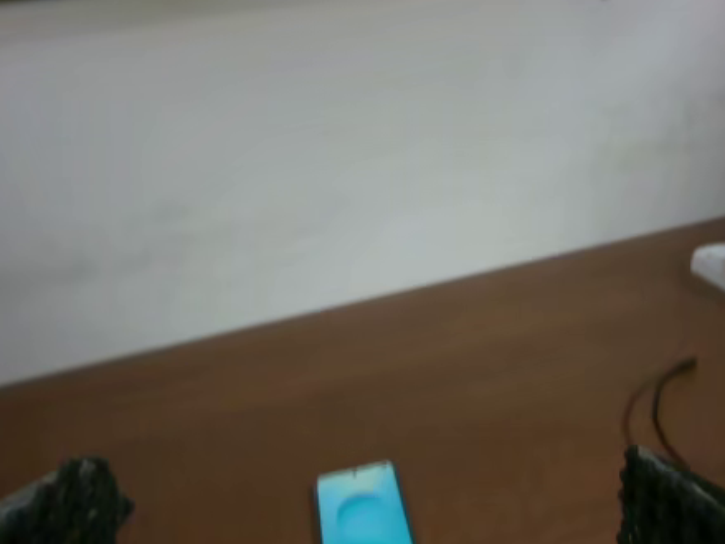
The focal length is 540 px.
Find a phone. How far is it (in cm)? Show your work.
Location: (367, 543)
Opposite edges: (322, 534), (407, 525)
Size in pixels = sqrt((407 - 322)^2 + (534 - 525)^2) = 85 px
Physical size: about 6.7 cm
Distance = focal length * physical size / size in pixels = 540 * 6.7 / 85 = 42.6 cm
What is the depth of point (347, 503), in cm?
43.9
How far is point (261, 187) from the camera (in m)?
0.608
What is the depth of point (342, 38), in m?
0.556
